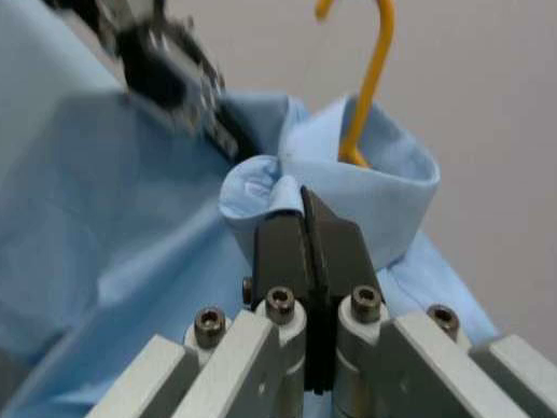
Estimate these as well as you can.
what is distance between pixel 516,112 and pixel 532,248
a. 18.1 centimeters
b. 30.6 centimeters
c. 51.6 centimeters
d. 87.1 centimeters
a
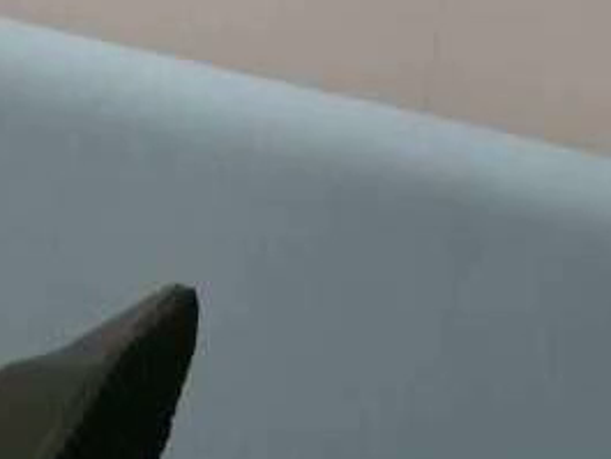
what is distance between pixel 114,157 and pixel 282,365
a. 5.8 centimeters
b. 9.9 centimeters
b
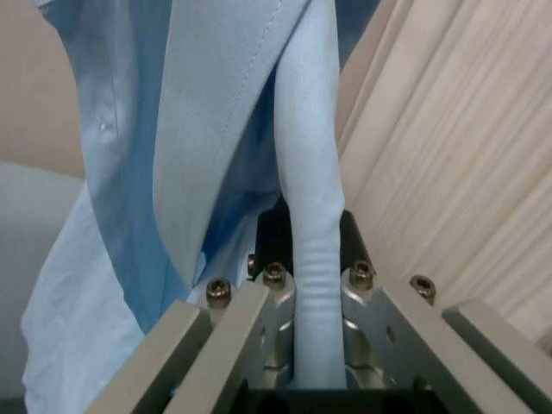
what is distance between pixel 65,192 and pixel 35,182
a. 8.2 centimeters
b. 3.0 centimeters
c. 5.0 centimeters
c
